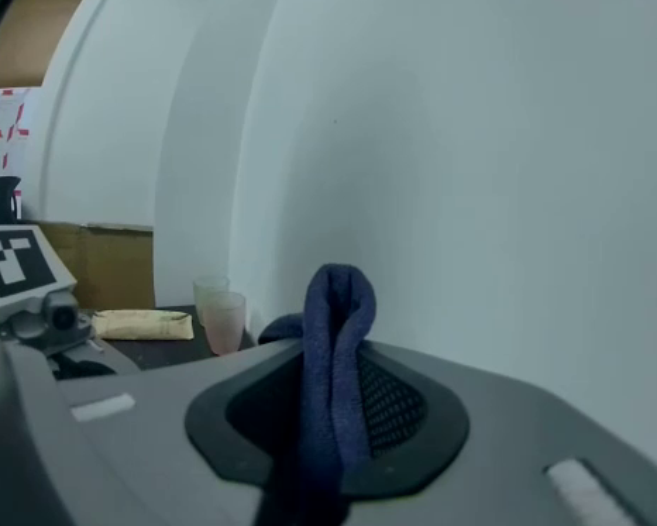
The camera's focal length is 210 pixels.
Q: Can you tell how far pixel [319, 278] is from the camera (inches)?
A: I'd estimate 4.2 inches.
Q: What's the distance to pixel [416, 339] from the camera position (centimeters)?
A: I'd say 14.6 centimeters.
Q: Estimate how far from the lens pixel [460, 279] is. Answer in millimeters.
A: Approximately 121 millimeters.
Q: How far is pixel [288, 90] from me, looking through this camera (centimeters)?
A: I'd say 28.5 centimeters.
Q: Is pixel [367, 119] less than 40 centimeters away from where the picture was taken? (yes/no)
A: yes
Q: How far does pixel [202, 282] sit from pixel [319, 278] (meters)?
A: ~0.383 meters
